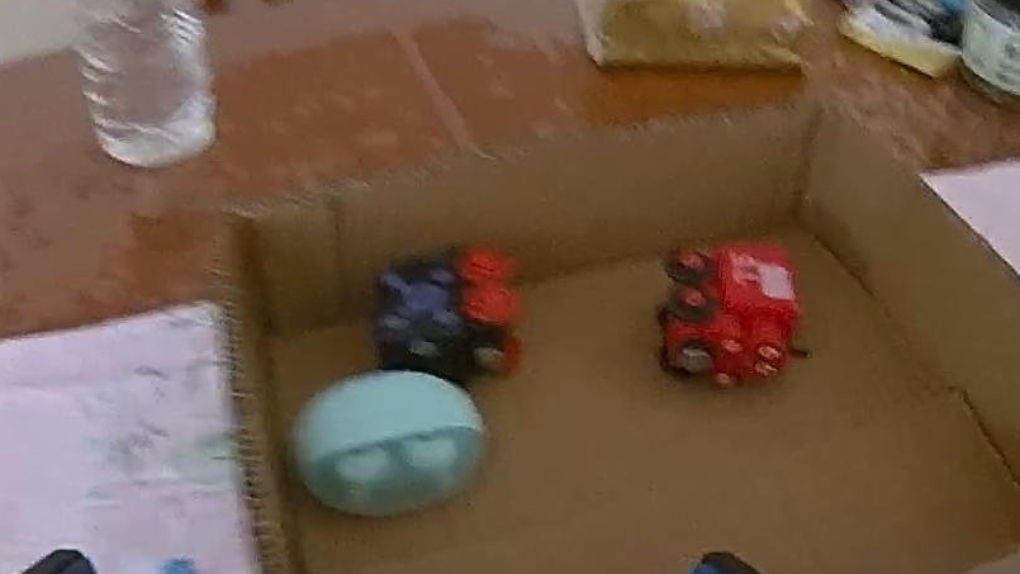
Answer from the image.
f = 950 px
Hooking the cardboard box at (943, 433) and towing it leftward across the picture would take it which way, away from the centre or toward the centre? toward the centre
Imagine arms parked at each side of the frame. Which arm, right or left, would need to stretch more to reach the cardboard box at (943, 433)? left
